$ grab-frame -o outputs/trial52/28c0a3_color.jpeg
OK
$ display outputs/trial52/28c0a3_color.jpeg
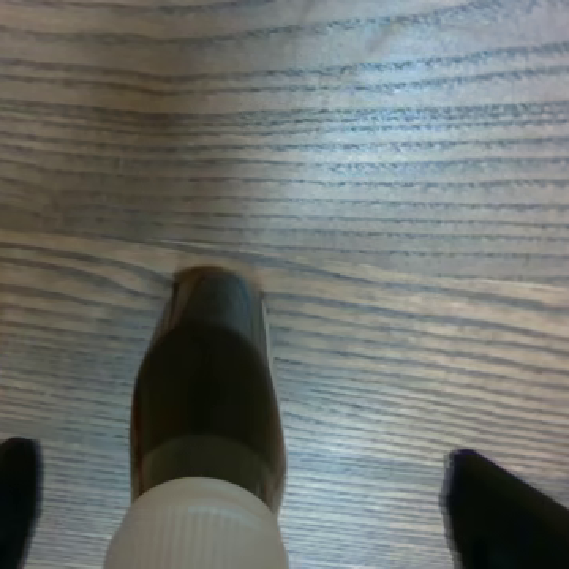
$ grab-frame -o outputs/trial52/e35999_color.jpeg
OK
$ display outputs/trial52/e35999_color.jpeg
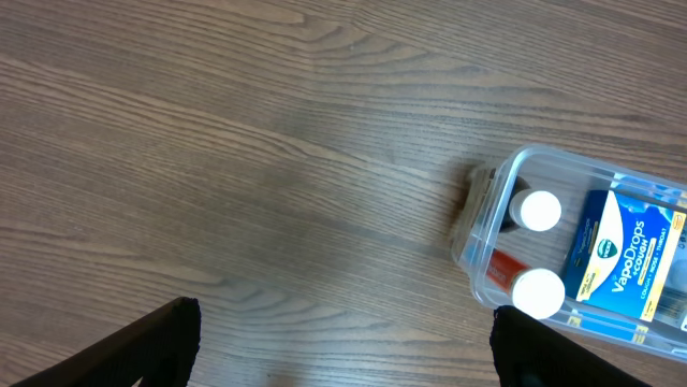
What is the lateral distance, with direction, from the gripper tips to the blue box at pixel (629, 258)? Looks like 11.0 inches right.
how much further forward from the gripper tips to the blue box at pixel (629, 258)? 8.1 inches.
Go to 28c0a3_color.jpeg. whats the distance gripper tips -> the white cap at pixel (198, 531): Distance is 1.0 inches.
